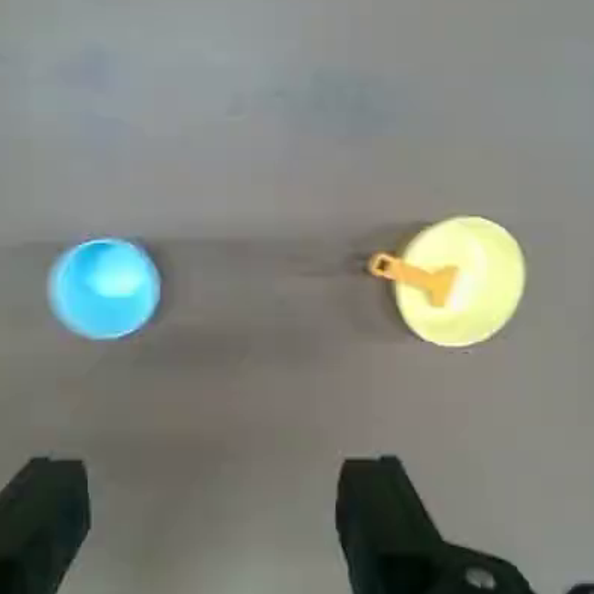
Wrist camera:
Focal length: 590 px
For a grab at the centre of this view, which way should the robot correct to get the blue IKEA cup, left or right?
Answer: left
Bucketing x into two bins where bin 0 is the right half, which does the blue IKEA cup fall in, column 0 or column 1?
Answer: column 1
